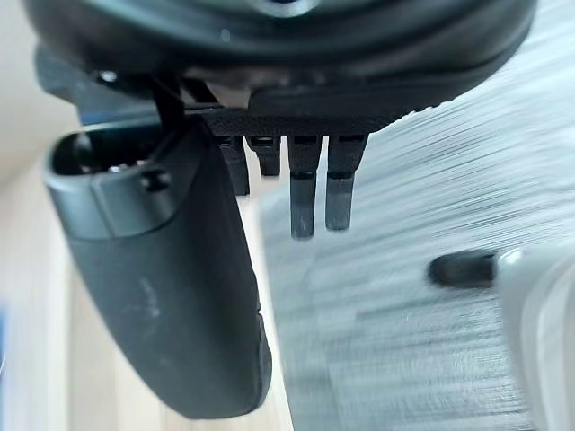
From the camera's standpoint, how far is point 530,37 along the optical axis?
0.53 m

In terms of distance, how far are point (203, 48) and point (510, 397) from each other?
25.89 inches

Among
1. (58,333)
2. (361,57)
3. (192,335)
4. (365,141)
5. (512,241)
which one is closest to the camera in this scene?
(361,57)

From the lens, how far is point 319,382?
2.017ft

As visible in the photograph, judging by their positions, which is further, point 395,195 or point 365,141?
point 395,195

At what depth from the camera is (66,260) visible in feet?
1.10

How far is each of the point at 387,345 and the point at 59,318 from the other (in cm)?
54.9

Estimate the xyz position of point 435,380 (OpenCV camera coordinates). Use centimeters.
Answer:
(27.1, 30.7, 51.3)

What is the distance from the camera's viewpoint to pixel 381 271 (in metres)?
0.59

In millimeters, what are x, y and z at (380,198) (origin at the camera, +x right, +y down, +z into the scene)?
(200, -45, 616)

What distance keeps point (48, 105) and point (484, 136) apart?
712 millimetres

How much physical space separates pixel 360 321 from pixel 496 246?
0.30 metres

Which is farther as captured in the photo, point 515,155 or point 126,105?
point 515,155

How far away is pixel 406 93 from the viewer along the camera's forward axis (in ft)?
0.19

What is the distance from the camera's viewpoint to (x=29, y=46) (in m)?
0.27

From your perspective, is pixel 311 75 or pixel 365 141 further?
pixel 365 141

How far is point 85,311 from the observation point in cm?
33.9

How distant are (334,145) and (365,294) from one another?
535mm

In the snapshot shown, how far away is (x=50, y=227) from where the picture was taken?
0.33 meters

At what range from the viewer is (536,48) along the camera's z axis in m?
0.52

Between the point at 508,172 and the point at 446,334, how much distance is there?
1.079 feet

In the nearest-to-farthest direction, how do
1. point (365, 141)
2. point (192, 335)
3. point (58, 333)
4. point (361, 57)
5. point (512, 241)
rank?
point (361, 57), point (192, 335), point (365, 141), point (58, 333), point (512, 241)

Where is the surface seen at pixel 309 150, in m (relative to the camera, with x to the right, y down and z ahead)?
(0.008, -0.031, 0.121)
